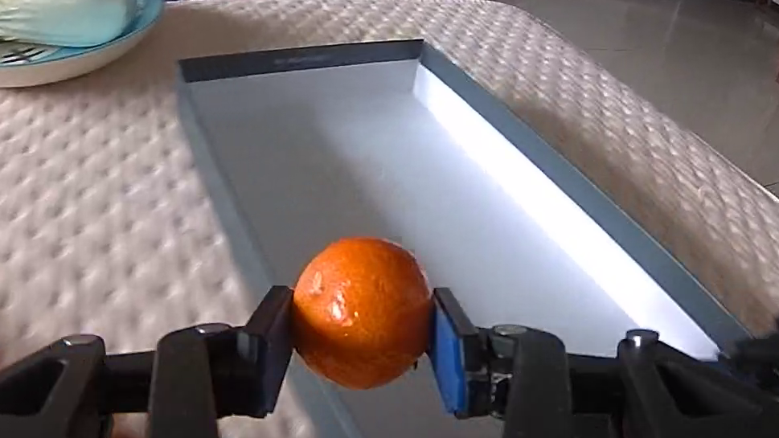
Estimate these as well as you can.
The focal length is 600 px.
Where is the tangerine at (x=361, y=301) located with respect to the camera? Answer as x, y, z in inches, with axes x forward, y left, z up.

(5.2, 0.0, -1.2)

